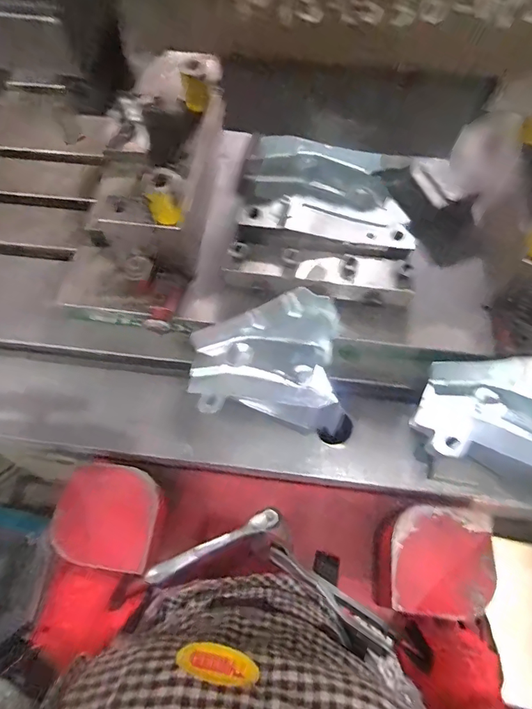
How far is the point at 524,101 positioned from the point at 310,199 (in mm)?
281

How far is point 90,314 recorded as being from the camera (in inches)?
26.54

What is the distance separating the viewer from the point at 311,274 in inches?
23.97

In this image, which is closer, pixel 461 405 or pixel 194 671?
pixel 194 671

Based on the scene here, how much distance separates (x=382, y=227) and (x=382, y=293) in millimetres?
91

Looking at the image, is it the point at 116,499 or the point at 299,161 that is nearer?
the point at 116,499

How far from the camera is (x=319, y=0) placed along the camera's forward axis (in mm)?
304

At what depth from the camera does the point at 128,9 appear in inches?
13.68

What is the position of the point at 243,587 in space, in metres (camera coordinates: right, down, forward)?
(-0.024, 0.248, 0.481)

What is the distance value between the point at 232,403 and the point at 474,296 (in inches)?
15.12

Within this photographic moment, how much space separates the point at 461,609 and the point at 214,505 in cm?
32.2

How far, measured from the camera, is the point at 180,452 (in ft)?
2.045

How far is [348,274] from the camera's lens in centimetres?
60.7

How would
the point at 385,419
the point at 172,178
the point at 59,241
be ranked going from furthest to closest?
the point at 59,241 > the point at 385,419 > the point at 172,178

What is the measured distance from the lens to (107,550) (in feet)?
1.725

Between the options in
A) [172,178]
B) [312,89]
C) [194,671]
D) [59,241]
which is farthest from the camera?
[59,241]

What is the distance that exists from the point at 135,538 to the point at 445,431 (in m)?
0.392

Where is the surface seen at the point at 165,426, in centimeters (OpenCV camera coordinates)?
(-14.0, 10.1, 63.1)

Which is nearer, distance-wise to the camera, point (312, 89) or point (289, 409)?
point (312, 89)

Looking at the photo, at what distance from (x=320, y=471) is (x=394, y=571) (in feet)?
0.475

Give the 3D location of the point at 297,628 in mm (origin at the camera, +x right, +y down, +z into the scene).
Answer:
(26, 234, 385)

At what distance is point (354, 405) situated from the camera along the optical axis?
2.026 feet

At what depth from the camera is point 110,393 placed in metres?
0.652
